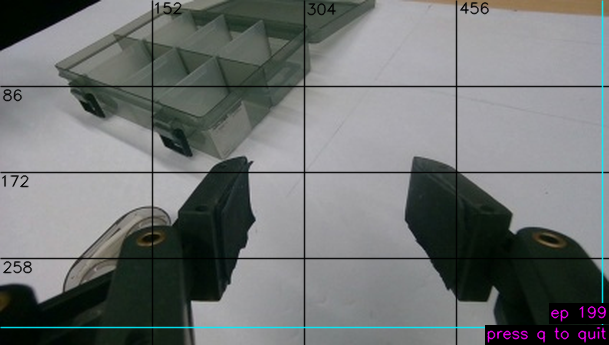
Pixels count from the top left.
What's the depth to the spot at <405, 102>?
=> approx. 9.5 in
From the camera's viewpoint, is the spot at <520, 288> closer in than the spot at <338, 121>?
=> yes
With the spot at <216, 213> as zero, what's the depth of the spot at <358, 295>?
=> approx. 3.2 in
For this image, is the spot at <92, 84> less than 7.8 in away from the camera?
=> no
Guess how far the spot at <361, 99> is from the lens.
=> approx. 9.9 in
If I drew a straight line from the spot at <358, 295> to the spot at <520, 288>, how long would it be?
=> approx. 4.0 in
